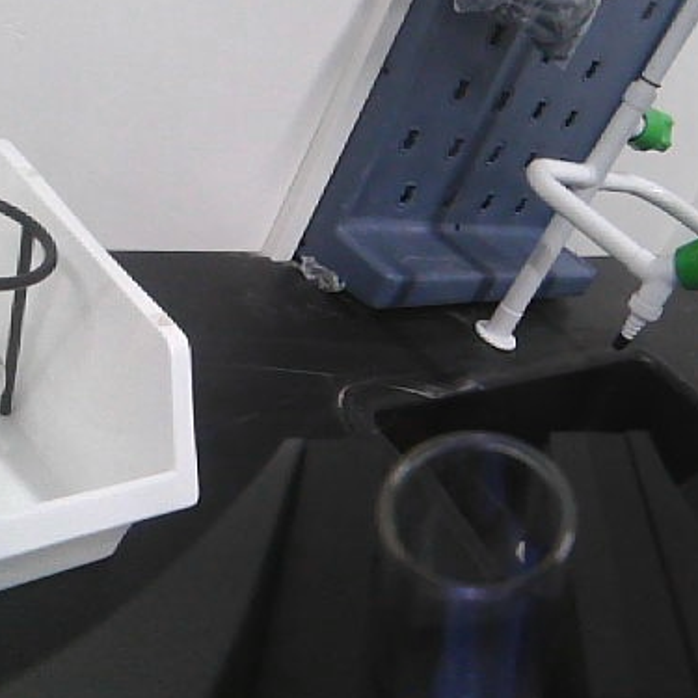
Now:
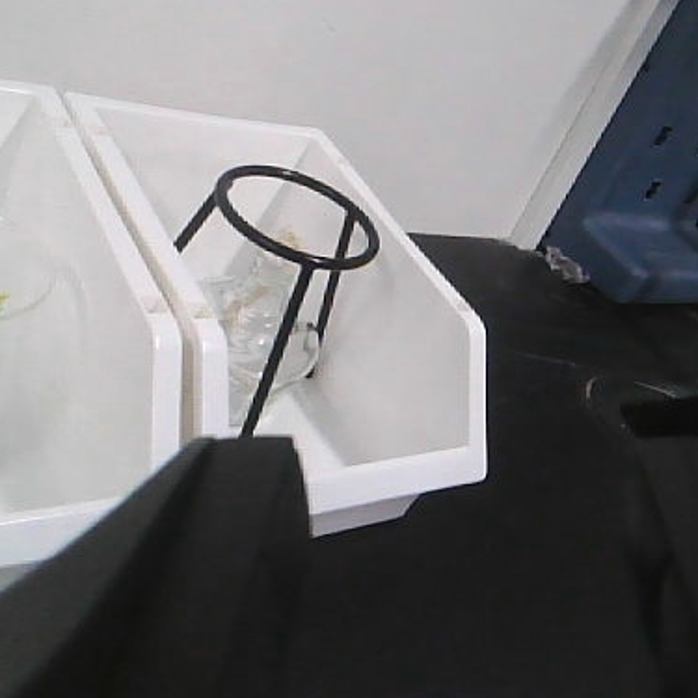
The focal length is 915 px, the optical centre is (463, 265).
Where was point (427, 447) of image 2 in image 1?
[132, 476]
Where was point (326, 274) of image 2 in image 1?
[2, 297]
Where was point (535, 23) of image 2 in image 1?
[260, 26]
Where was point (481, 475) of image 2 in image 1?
[192, 499]
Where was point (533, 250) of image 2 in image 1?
[288, 261]
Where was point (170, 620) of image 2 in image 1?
on the gripper
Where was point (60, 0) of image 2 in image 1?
out of view
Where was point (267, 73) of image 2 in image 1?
out of view
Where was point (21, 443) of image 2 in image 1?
out of view
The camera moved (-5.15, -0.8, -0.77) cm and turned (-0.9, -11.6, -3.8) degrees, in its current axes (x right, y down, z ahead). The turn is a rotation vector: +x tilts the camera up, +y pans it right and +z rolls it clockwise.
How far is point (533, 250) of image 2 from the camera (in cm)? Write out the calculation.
In image 1: (288, 261)
Lens distortion: small
Corrected for the turn = (288, 261) rotated by (0.9, 11.6, 3.8) degrees = (476, 241)
Disparity in x = 476 − 533 = -57 px
Pixels from centre = 476 − 463 = 13 px
Depth = (focal length × move right − pixels from centre × move ahead) / disparity = (915 × (-5.15) − 13 × (-0.77)) / (-57) = (-4712.25 − (-10.01)) / (-57) = -4702.24 / (-57) = 82.5 cm
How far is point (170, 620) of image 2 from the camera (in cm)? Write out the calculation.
In image 1: it moves with the camera, so can't triangulate
Depth ≈ 7.9 cm
